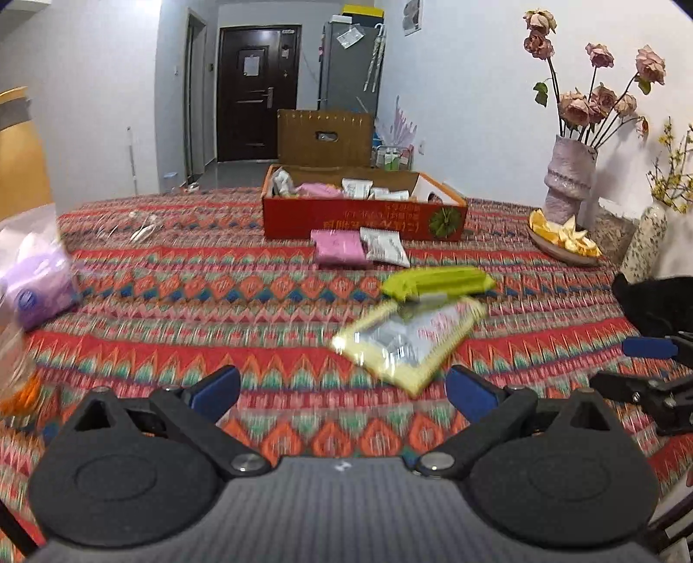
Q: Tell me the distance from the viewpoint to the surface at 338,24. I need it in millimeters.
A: I'd estimate 2249 millimeters.
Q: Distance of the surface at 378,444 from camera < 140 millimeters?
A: Nope.
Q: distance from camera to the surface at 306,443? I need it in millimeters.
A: The surface at 306,443 sits about 210 millimeters away.
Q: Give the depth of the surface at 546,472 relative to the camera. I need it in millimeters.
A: The camera is 48 millimeters from the surface at 546,472.
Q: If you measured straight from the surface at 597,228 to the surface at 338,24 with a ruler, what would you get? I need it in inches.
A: I get 114.0 inches.
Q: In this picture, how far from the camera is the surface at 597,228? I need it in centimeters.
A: It's roughly 59.3 centimeters from the lens.
